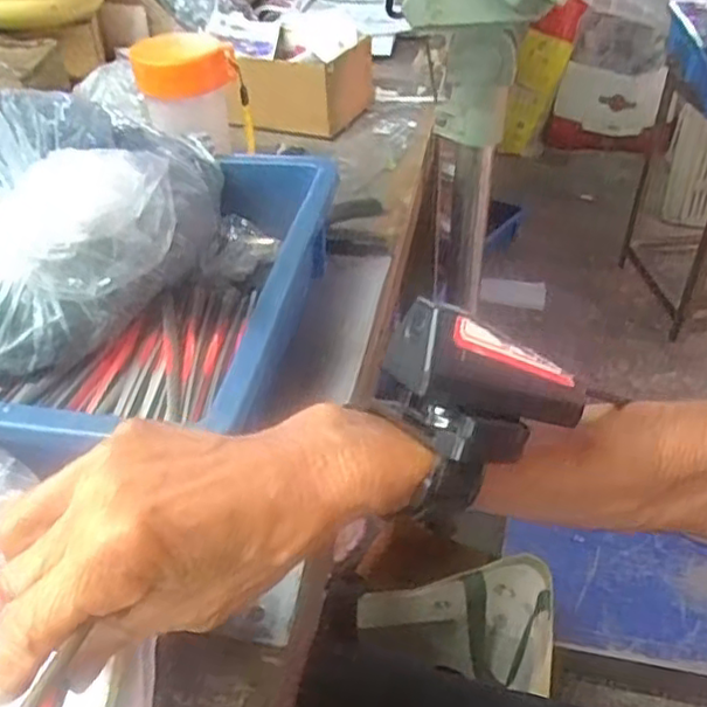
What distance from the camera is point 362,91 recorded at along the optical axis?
0.83 meters

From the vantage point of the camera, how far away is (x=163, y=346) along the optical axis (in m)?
0.40

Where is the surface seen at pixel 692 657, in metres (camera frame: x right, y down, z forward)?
(0.414, 0.372, 0.872)

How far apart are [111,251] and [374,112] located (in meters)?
0.52

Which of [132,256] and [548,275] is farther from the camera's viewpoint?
[548,275]

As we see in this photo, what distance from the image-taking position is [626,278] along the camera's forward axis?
68.97 inches

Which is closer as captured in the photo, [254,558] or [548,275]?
[254,558]

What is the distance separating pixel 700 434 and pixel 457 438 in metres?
0.13

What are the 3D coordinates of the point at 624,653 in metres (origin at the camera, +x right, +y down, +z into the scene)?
(0.329, 0.365, 0.868)

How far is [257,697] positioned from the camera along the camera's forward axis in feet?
1.03

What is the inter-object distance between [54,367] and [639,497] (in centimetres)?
29.3

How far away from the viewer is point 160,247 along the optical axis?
39.1cm

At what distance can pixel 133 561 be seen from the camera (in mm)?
210

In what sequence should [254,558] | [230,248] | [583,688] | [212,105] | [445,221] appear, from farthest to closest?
[583,688]
[445,221]
[212,105]
[230,248]
[254,558]

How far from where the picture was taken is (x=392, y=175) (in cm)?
71.3

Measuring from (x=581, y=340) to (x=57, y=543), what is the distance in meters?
1.46

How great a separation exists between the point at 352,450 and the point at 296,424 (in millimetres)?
24

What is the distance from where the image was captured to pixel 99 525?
0.691ft

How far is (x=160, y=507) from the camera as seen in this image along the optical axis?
0.22 meters

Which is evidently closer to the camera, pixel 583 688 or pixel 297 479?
pixel 297 479

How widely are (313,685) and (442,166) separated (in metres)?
0.50

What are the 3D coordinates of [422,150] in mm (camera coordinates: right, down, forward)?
(68, -196, 745)

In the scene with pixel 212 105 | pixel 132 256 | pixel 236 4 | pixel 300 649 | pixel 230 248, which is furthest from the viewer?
pixel 236 4
